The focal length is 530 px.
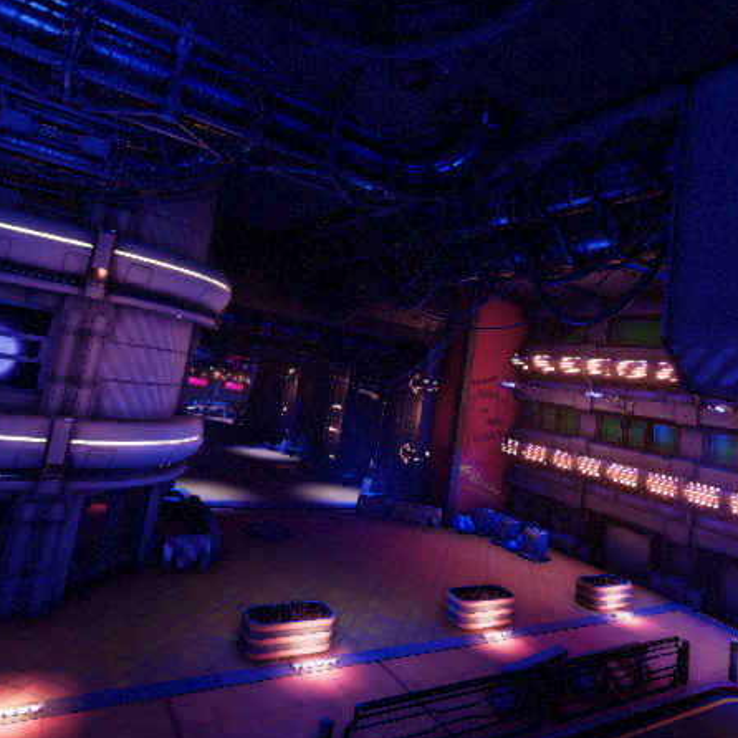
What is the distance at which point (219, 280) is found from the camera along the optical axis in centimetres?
1599

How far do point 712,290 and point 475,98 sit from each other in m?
5.52

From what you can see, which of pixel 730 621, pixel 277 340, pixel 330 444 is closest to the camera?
pixel 730 621

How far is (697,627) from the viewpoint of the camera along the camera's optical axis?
19.4 metres

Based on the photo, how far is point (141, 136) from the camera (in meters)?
11.0

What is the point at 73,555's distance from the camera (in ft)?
48.2

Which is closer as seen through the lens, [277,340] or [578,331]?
[578,331]

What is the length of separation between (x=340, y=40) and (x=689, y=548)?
2303cm

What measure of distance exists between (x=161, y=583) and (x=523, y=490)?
19.6 meters

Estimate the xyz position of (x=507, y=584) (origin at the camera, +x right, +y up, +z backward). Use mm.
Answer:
(5226, -7936, -20844)

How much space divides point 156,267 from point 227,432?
38272 millimetres

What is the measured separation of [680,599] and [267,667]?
1696 centimetres

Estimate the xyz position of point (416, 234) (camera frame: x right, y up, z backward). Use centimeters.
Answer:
(153, 442, -1661)

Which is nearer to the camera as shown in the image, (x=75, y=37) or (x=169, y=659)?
(x=75, y=37)

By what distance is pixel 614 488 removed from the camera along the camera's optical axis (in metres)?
24.8

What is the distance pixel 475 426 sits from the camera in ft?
94.6

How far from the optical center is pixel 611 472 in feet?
79.0

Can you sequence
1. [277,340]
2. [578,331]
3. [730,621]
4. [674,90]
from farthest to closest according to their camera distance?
[277,340] → [578,331] → [730,621] → [674,90]

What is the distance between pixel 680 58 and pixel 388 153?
504 cm

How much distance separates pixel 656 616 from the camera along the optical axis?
19.9m

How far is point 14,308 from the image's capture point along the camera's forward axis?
13.3 m

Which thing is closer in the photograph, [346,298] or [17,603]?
[17,603]

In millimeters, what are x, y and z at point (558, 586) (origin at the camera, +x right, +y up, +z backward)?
(7405, -8284, -21536)
